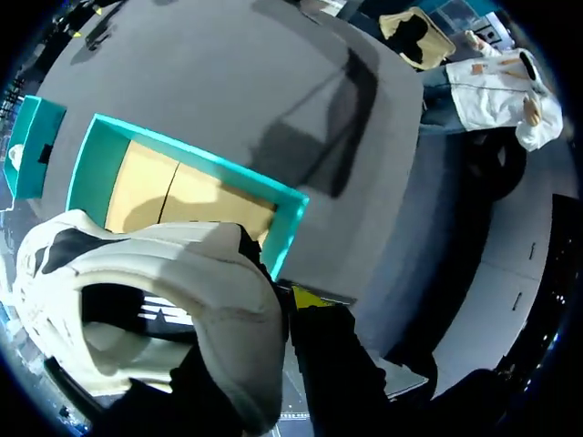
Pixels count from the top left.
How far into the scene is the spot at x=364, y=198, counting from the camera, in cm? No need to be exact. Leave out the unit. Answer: 41
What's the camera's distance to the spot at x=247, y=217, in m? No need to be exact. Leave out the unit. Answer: 0.36
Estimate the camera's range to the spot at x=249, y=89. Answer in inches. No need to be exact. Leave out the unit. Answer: 13
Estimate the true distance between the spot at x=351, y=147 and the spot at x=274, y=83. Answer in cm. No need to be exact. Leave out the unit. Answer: 22
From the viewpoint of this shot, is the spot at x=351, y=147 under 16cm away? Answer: no
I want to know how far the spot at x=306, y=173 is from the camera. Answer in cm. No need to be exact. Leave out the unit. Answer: 37
